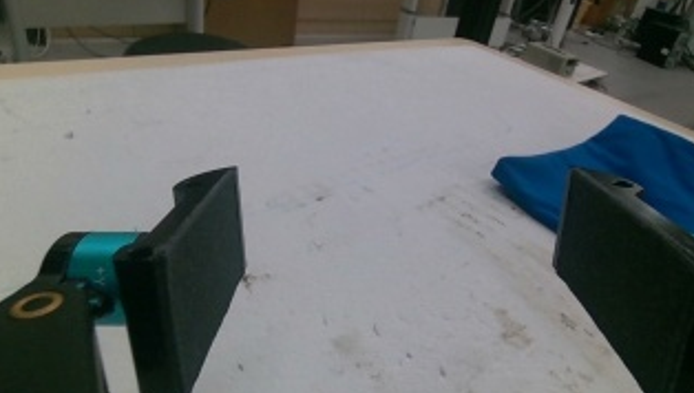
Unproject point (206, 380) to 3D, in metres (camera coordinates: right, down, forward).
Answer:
(-0.046, 0.061, 0.159)

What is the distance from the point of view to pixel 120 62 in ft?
1.246

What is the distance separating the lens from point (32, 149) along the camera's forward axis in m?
0.254

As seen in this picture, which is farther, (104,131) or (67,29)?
(67,29)

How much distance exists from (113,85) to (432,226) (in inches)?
9.69

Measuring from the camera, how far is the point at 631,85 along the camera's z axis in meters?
3.340

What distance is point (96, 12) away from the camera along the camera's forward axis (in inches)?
59.53

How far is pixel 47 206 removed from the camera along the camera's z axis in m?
0.217

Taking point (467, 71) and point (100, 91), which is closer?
point (100, 91)

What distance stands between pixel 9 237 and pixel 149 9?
5.324ft

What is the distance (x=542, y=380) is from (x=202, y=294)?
0.150 meters

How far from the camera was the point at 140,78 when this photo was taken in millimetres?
361

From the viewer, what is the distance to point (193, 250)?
0.261ft

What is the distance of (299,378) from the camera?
0.543 ft

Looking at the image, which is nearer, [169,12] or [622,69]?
[169,12]

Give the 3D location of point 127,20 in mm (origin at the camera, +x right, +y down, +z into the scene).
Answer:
(-725, -581, 1582)

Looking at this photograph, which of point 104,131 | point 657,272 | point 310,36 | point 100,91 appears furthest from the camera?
point 310,36

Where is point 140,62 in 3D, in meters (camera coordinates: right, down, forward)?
(-0.166, -0.108, 0.387)

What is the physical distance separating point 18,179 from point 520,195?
0.894 feet

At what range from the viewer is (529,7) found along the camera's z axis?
3466mm

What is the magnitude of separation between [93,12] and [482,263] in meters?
1.652

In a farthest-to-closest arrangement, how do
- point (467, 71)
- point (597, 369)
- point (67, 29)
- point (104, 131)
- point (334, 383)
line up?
point (67, 29)
point (467, 71)
point (104, 131)
point (597, 369)
point (334, 383)

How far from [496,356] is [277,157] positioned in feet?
0.559
